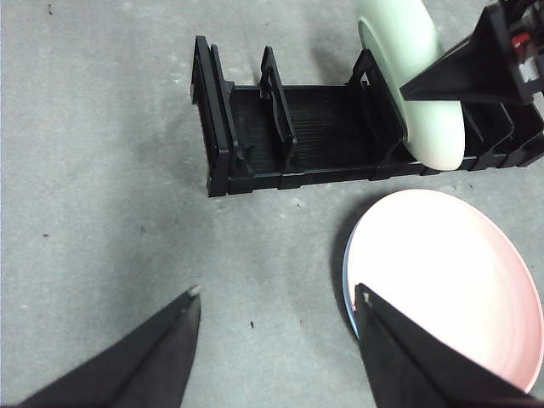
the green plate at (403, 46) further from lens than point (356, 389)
no
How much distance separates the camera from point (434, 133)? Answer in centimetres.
Maybe 29.0 cm.
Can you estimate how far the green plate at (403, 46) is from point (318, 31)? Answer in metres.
approx 0.242 m
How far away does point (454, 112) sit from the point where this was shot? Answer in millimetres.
It's about 284 mm away.
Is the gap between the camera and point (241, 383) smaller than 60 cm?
yes
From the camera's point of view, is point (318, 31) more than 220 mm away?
yes
